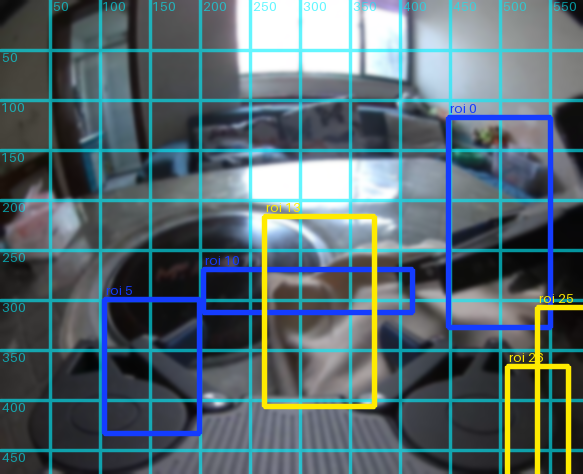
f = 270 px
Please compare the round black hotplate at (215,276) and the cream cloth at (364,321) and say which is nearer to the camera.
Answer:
the cream cloth
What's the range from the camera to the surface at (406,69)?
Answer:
~2477 millimeters
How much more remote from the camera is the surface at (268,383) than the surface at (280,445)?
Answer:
~118 millimeters
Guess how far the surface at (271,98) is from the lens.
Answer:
~2103 millimeters
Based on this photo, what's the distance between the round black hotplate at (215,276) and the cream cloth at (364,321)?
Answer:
~153 millimeters
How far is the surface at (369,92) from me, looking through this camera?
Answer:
~2495 millimeters
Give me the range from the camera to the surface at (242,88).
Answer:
~2235 millimeters
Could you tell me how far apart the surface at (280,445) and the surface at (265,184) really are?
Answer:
~448 millimeters
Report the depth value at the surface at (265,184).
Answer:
~459 millimeters
